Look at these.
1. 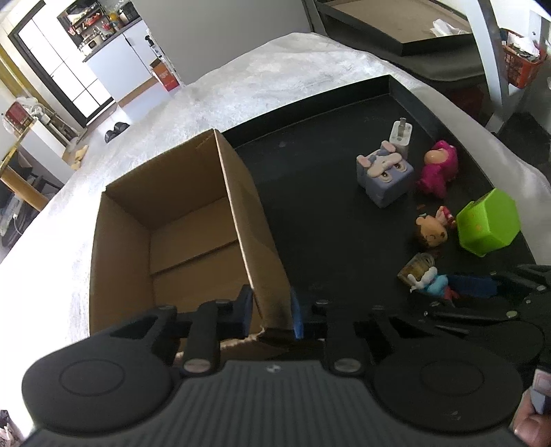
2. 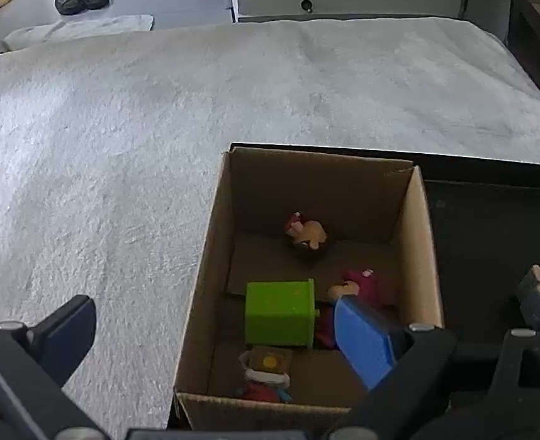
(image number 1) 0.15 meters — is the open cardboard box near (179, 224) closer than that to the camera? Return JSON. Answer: {"value": false}
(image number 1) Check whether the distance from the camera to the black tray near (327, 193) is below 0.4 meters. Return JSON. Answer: {"value": true}
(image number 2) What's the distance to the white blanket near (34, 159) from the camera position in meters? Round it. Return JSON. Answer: {"value_m": 0.50}
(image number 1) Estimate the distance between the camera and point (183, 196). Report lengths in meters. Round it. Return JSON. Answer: {"value_m": 0.28}
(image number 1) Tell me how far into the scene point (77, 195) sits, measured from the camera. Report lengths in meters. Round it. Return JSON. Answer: {"value_m": 0.52}
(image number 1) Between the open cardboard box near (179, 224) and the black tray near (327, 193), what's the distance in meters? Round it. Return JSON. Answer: {"value_m": 0.18}
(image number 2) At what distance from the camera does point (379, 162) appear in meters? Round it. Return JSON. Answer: {"value_m": 0.34}
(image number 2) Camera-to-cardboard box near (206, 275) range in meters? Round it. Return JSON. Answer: {"value_m": 0.29}
